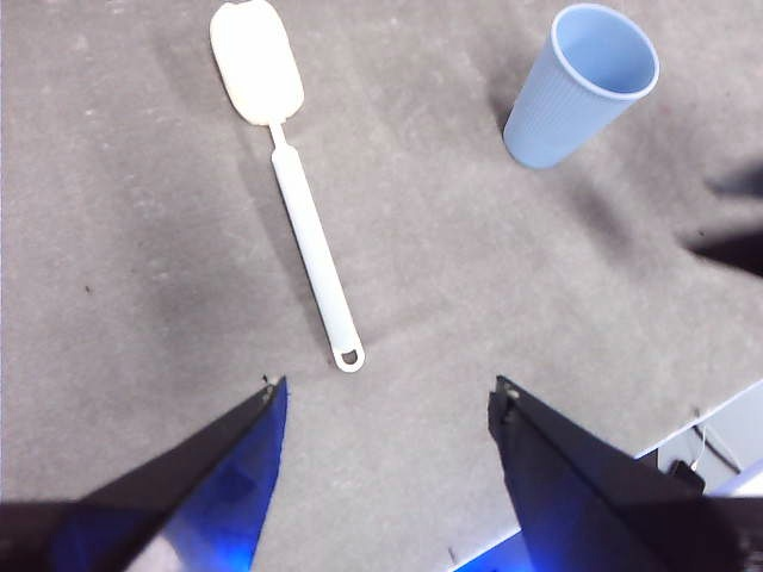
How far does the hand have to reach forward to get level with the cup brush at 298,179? For the fingertips to be even with the cup brush at 298,179, the arm must advance 27.4 centimeters.
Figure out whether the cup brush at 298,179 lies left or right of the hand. Compared with the jaws, the cup brush at 298,179 is off to the left.
